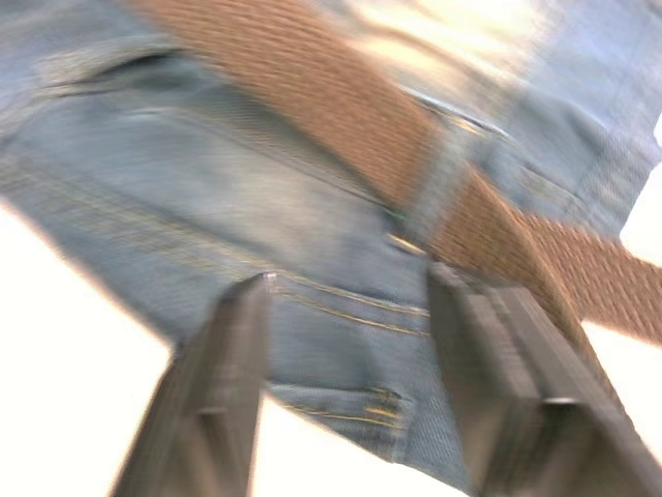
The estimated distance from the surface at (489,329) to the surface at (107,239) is 14.0 centimetres.
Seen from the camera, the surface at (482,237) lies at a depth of 11.9 centimetres.
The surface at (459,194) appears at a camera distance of 12.4 centimetres.
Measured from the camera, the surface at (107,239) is 14.9 centimetres away.
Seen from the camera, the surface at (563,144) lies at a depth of 16.4 centimetres.
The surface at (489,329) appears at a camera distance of 6.5 centimetres.
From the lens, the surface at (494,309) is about 6.8 centimetres away.
